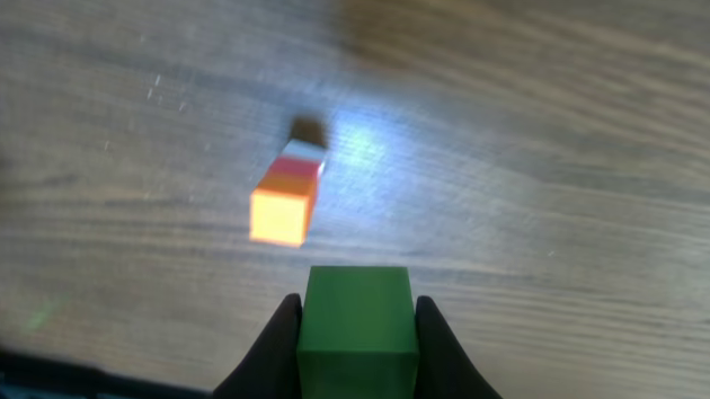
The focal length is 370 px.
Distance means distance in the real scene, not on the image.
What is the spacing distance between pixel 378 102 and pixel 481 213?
0.104 meters

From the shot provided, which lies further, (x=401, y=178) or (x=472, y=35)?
(x=401, y=178)

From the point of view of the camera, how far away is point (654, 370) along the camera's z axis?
306 millimetres

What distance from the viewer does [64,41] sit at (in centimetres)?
22.2

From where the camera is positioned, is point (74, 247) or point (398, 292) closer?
point (398, 292)

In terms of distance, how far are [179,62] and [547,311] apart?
12.32 inches

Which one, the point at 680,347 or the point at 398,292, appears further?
the point at 680,347

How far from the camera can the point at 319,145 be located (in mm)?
239

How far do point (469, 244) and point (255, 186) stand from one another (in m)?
0.156

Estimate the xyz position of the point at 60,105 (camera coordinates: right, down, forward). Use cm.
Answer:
(-19.0, -6.1, 23.7)

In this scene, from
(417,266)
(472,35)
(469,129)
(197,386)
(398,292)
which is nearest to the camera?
(398,292)

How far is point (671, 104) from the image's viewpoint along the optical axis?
0.712ft

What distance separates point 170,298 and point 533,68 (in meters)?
0.311

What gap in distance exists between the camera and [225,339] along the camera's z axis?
31.6 cm

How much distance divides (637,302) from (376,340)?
0.294 meters

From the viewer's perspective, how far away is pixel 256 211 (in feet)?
0.597

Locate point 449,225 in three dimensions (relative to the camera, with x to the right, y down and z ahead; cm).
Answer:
(6.6, 1.9, 25.8)

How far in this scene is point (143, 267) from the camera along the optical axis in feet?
0.945

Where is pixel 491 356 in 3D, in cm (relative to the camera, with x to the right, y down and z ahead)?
(11.5, 13.2, 30.7)

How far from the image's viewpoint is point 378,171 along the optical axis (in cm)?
24.4

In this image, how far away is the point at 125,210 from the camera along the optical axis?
10.52 inches

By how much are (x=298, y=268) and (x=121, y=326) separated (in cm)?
17.3

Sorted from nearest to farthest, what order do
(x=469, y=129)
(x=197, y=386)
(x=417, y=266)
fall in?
(x=469, y=129)
(x=417, y=266)
(x=197, y=386)
